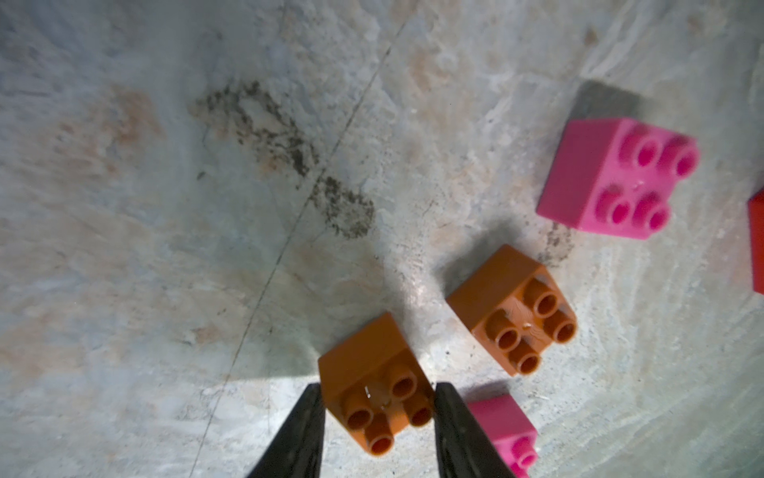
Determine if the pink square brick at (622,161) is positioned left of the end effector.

No.

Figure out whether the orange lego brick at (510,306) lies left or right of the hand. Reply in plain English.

To line up with the orange lego brick at (510,306), the gripper must shift right.

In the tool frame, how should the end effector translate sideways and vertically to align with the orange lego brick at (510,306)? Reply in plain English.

To center the orange lego brick at (510,306) on the tool axis, the gripper moves 4.5 centimetres to the right and 3.0 centimetres up.

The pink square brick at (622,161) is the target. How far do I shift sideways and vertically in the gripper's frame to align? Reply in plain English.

In the tool frame, pointing the fingers straight at the pink square brick at (622,161) calls for a shift of 7.2 centimetres to the right and 7.2 centimetres up.

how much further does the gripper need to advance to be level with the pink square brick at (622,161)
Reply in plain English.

Along where the gripper points, the separation between its tips and the pink square brick at (622,161) is 1.8 centimetres.

